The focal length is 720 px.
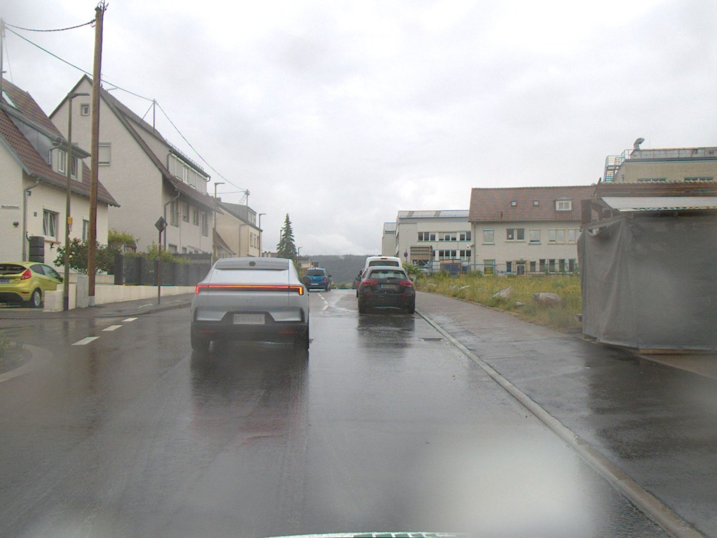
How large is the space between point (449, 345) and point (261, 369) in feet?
14.1

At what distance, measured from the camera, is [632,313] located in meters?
11.1

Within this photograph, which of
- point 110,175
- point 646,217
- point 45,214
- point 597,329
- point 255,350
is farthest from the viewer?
point 110,175

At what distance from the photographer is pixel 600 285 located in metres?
12.5

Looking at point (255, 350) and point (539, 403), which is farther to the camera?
point (255, 350)

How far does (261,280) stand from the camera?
1140cm

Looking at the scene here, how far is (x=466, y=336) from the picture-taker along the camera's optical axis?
49.0 ft

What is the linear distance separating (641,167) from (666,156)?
4296mm

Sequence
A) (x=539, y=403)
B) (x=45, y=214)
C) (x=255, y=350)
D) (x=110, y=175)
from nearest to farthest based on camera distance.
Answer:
(x=539, y=403) < (x=255, y=350) < (x=45, y=214) < (x=110, y=175)

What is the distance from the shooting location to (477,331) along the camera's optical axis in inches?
611

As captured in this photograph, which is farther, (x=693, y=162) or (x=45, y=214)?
(x=693, y=162)

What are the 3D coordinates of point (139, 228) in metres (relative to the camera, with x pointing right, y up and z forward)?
(-13.79, 2.42, 45.78)

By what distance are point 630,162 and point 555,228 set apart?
9.96 metres

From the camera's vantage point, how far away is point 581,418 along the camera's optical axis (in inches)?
276

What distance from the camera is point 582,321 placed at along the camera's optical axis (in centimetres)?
1549

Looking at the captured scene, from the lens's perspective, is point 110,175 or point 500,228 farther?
point 500,228

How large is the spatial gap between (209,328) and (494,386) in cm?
462

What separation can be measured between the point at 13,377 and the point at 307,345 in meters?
4.20

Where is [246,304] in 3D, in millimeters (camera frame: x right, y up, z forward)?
(-1724, -514, 11182)

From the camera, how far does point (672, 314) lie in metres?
10.7

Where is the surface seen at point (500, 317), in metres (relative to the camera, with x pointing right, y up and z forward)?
(3.70, -1.21, 18.79)

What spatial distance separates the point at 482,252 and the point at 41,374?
70.7m

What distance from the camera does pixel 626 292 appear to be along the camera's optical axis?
1123cm
